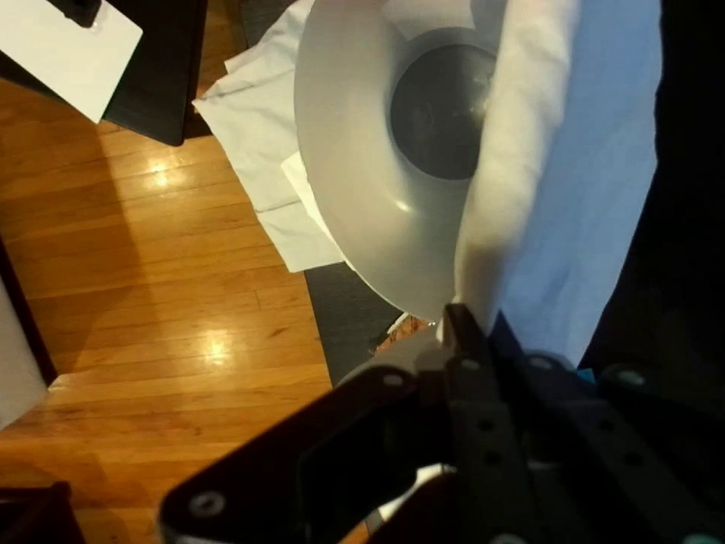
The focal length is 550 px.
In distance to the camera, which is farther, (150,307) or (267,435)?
(150,307)

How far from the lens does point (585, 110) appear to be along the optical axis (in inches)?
6.66

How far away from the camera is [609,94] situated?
0.169 metres

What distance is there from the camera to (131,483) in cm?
203.1

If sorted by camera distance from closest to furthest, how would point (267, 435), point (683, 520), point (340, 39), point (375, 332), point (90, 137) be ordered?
point (683, 520) < point (267, 435) < point (340, 39) < point (375, 332) < point (90, 137)

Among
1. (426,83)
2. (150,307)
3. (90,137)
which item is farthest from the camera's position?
(150,307)

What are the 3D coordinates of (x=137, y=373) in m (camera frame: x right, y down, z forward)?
(-0.742, 0.337, 1.850)

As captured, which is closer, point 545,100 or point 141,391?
point 545,100

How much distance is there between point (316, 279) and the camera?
2.532ft

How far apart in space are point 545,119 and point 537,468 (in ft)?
0.339

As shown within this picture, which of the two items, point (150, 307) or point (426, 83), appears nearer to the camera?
point (426, 83)

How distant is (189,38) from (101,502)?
5.984 feet

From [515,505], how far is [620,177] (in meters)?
0.137

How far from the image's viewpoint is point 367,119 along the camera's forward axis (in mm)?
596

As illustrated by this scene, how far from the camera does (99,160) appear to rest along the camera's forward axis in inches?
63.18

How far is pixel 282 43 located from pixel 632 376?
0.622 metres

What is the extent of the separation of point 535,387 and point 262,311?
5.243ft

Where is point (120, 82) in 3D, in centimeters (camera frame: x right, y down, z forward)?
(-44.1, -34.6, 102.5)

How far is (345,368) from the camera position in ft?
2.672

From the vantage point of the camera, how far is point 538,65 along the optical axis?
0.158 meters

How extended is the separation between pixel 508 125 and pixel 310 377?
1622 millimetres

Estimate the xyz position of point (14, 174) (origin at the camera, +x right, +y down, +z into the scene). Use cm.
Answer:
(-103.5, -28.9, 167.9)

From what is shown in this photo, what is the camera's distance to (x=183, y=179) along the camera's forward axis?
1571mm
